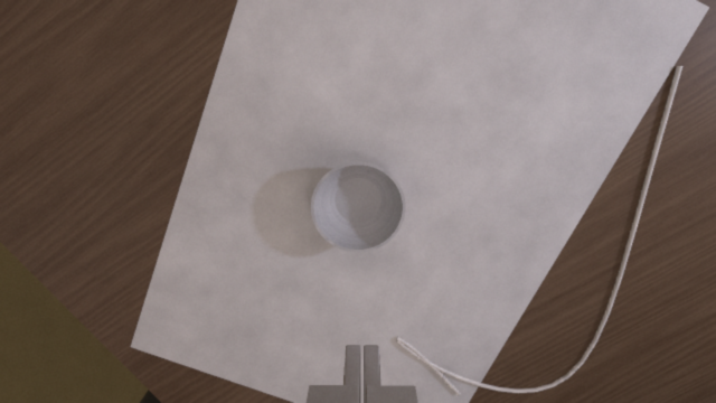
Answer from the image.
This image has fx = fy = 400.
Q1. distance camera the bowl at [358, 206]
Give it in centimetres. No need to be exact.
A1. 42 centimetres

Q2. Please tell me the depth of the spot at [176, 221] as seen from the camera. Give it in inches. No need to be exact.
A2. 17 inches

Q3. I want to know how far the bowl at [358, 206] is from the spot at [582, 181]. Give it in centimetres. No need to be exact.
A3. 23 centimetres

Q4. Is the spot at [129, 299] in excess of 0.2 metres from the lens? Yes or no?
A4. yes

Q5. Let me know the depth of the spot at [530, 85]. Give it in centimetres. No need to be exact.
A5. 39 centimetres

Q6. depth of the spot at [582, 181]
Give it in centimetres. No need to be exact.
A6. 42 centimetres

